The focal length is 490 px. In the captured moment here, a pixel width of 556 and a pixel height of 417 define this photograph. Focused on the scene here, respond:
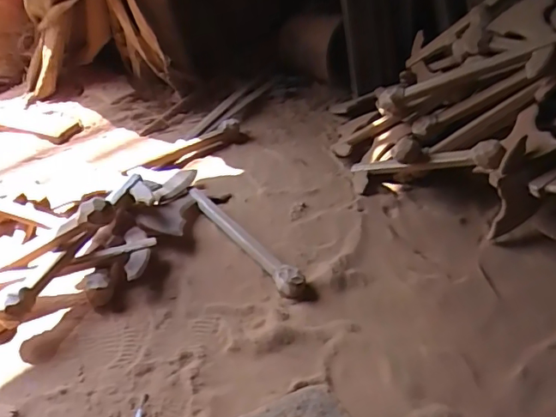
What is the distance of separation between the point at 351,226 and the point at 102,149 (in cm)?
69.7

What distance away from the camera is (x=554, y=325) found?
2.837ft

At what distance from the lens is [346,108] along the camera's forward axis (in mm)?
1457

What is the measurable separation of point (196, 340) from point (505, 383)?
0.52 meters

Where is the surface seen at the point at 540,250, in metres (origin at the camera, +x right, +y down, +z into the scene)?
(0.551, 0.087, 1.024)

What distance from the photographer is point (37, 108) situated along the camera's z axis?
1.42 meters

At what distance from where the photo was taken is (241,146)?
4.438 feet

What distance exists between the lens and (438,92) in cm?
112.1

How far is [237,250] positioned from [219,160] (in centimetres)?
32.8

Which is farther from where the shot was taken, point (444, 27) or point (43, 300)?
point (444, 27)

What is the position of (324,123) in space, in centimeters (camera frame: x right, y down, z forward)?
(13.8, -25.2, 144.1)

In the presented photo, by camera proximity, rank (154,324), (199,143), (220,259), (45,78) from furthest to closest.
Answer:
1. (45,78)
2. (199,143)
3. (220,259)
4. (154,324)

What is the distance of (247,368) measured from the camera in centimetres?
81.3

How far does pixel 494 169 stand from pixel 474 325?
297mm

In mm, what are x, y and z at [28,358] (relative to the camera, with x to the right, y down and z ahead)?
(-421, 253, 825)

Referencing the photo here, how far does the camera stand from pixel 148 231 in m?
0.98

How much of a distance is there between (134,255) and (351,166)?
1.895 ft

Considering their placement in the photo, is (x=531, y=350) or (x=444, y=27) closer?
(x=531, y=350)

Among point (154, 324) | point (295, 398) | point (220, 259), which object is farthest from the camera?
point (220, 259)

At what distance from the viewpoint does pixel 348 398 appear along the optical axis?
76.6cm

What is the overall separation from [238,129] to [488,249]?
71.5 cm

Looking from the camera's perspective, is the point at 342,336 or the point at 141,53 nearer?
the point at 342,336

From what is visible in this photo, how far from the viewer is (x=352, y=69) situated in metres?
1.53
